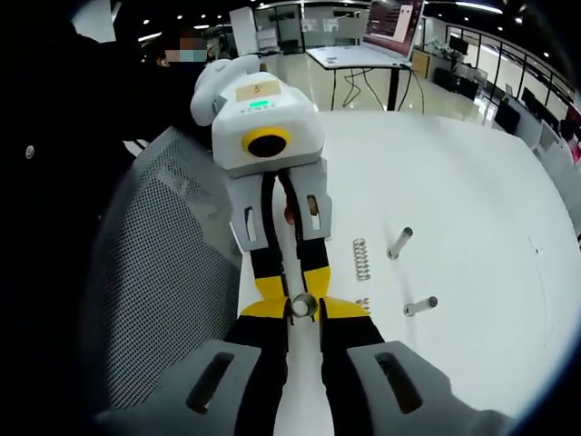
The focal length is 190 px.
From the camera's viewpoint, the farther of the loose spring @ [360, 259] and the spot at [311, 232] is the loose spring @ [360, 259].
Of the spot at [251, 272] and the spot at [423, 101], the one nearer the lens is the spot at [251, 272].
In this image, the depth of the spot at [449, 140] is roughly 0.36 m.
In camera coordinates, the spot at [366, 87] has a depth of 2.31 m.
